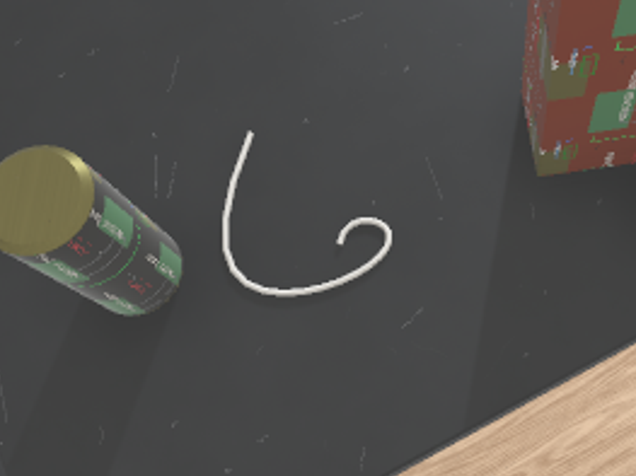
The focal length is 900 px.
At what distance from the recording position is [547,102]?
1.418 ft

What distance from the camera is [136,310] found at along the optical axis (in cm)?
53.6

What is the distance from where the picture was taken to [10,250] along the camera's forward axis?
429 mm

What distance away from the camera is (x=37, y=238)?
0.425m

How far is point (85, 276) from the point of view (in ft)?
1.532

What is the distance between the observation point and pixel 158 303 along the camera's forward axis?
1.770 ft

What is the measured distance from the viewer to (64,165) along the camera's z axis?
434 mm

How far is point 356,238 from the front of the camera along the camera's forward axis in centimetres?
54.0

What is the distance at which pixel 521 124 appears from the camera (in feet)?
1.778
